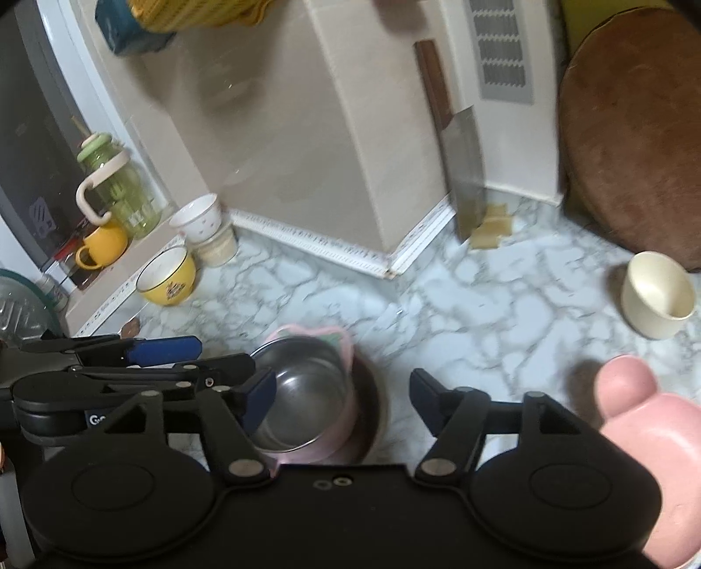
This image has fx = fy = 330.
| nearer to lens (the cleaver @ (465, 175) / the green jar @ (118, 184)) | cleaver |
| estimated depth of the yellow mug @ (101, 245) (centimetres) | 53 |
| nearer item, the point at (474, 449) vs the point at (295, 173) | point at (474, 449) |
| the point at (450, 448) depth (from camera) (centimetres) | 6 |
